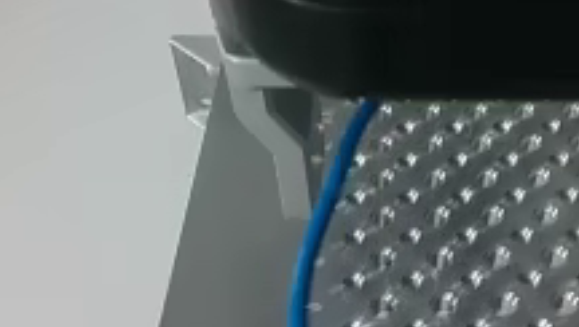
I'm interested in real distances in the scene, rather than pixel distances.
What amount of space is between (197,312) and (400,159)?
0.323 feet

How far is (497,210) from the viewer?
0.961ft

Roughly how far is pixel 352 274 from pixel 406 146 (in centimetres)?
6.8

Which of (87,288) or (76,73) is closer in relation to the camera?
(87,288)

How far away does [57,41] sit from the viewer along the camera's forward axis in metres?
0.474

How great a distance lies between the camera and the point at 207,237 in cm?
29.8

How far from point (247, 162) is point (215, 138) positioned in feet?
0.069

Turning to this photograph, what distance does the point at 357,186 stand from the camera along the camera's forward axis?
308mm

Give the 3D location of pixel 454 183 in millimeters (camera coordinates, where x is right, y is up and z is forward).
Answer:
(62, -8, 304)

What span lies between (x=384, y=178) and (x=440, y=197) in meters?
0.023

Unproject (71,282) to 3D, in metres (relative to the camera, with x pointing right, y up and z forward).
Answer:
(-0.089, -0.049, 0.354)

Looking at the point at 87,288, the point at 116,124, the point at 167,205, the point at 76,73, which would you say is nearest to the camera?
the point at 87,288

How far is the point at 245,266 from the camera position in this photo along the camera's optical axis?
285 mm

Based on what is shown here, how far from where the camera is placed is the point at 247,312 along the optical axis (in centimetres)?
27.1

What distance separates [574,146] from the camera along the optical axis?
31.3cm

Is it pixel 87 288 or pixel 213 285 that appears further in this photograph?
pixel 87 288

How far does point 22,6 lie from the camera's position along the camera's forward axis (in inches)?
19.90
